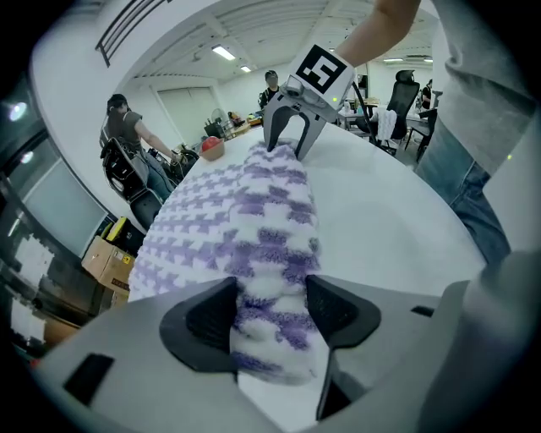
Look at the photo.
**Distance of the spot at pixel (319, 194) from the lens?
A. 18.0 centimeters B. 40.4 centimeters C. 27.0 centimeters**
A

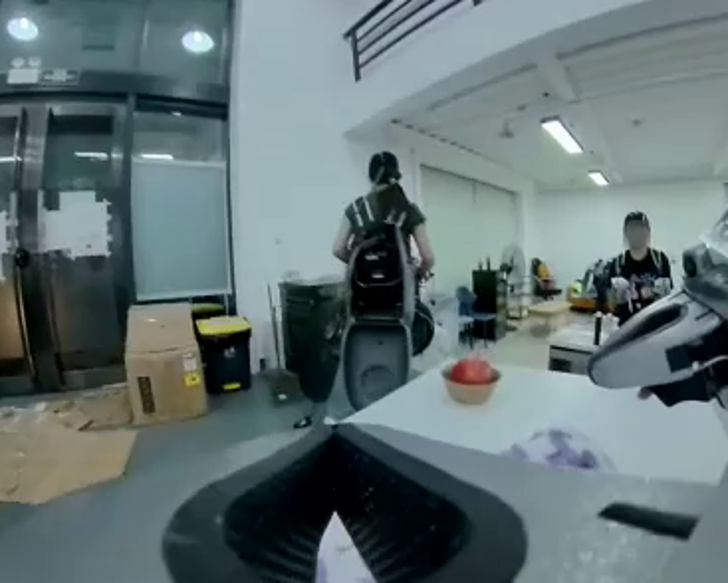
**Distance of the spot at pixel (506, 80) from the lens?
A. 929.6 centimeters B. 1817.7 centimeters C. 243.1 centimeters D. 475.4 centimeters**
C

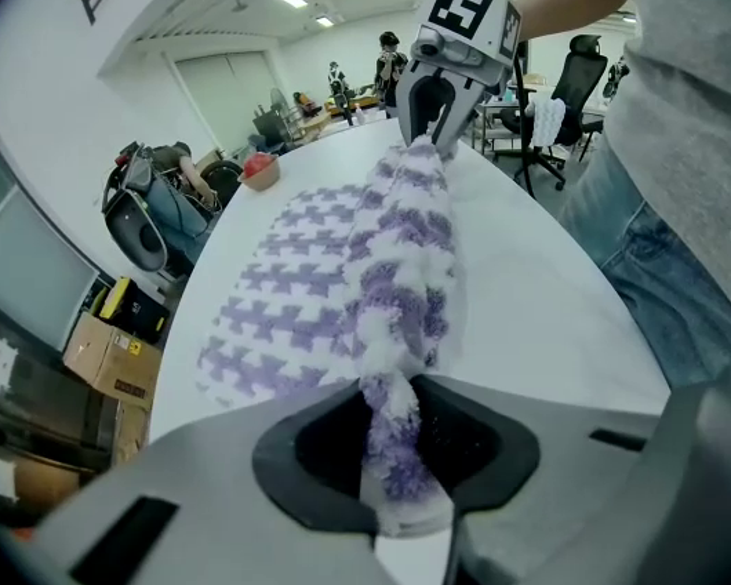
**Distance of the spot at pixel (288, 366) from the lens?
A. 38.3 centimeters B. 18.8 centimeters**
B

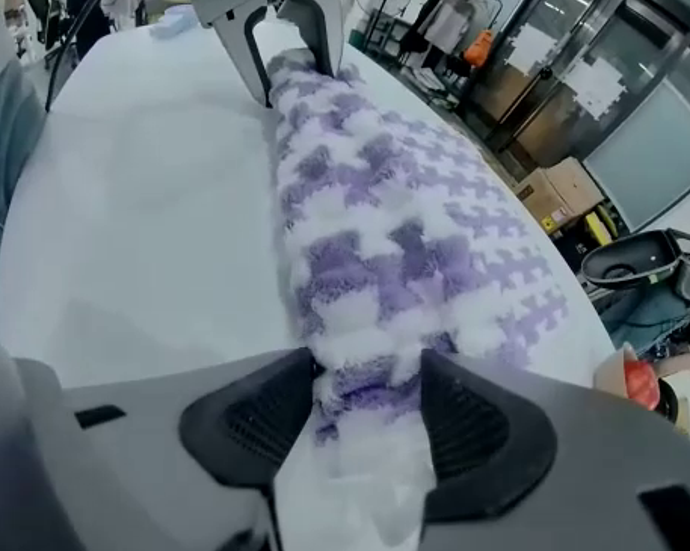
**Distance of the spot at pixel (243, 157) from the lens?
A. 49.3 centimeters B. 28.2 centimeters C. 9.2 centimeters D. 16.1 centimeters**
D

